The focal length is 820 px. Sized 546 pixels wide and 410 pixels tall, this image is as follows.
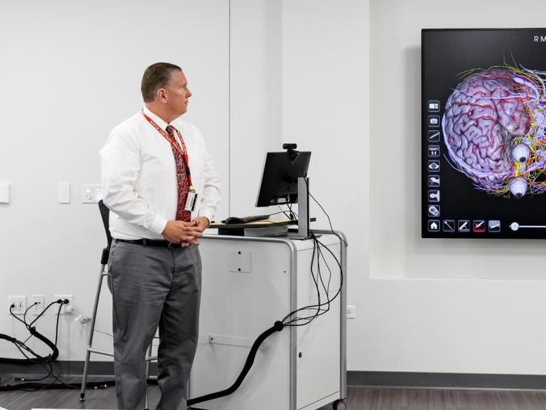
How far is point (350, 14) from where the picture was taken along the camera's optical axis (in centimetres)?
465

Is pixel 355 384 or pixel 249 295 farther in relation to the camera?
pixel 355 384

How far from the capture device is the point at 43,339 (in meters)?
4.83

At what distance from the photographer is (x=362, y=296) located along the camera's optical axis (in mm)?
4727

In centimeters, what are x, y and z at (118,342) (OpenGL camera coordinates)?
(-64, -57, -341)

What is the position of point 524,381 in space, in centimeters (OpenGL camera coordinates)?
(140, -98, -473)

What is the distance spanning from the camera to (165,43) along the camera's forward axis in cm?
479

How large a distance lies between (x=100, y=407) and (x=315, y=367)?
116 centimetres

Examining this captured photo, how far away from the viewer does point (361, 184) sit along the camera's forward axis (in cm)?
468

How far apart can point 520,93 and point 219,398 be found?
234cm

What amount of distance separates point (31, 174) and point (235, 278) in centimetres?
174

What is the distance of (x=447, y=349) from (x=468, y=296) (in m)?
0.32

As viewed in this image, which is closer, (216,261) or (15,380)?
(216,261)

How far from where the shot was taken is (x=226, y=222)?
382 centimetres

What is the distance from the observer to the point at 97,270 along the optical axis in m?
4.89

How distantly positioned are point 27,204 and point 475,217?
261 cm

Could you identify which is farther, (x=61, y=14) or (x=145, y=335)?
(x=61, y=14)

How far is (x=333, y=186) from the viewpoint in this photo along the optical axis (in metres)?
4.69

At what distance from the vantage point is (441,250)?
4843 millimetres

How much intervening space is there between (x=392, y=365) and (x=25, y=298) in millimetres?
2195

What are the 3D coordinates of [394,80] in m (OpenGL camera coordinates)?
(0.71, 0.72, -4.81)
